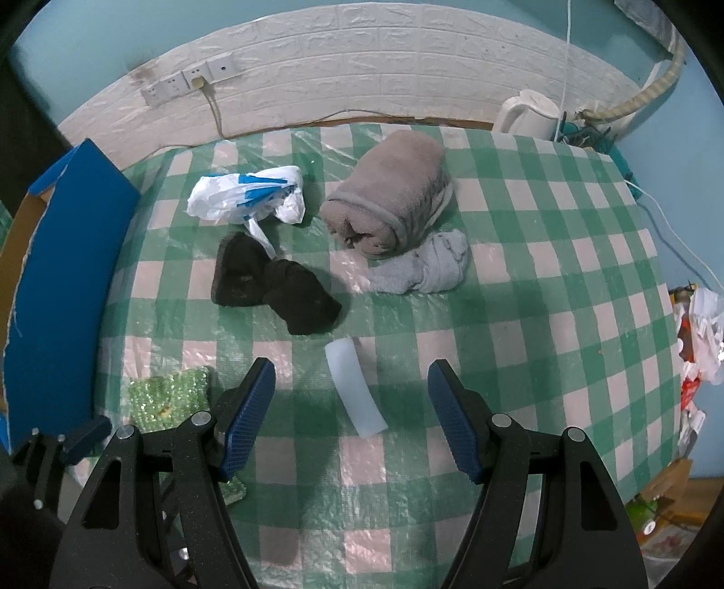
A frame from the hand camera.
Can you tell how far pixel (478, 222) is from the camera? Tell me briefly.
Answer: Looks like 22.4 centimetres.
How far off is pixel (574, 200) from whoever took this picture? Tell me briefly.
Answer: 22.0 centimetres or so.
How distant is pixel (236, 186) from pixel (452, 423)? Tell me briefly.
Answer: Close to 19.6 centimetres.
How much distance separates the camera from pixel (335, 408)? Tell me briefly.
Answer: About 18.0 centimetres from the camera.
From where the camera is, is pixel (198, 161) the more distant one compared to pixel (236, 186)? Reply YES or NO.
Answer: YES
